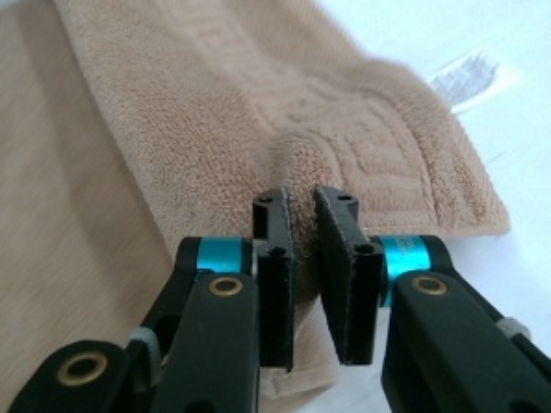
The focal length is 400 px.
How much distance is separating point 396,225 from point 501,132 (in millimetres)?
109

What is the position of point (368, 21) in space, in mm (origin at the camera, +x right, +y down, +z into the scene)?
(56, -113, 247)

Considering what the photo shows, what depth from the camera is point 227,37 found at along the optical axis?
0.222 meters

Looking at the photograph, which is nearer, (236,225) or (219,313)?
(219,313)

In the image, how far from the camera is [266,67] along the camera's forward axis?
0.209 m

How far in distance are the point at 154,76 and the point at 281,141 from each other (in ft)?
0.242

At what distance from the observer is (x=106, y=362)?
54 millimetres

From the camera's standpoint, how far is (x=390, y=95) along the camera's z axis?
159mm

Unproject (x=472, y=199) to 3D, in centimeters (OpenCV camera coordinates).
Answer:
(6.8, -0.3, 14.3)

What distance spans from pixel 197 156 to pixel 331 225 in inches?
3.15

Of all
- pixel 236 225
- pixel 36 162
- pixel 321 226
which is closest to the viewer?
pixel 321 226

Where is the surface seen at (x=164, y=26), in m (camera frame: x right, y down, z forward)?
(-0.061, -0.099, 0.218)

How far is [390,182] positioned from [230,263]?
76 mm

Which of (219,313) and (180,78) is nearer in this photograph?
(219,313)

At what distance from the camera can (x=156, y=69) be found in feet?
0.628

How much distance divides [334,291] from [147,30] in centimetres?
18.6

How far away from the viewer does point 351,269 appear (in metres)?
0.077

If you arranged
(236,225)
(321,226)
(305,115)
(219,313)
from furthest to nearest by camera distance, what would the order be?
(305,115)
(236,225)
(321,226)
(219,313)

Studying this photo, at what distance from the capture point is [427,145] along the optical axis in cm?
14.4

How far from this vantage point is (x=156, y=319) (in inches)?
2.70

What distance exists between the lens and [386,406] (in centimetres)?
15.4

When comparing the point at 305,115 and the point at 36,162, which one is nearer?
the point at 305,115

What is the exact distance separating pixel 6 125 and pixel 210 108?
15.7 centimetres
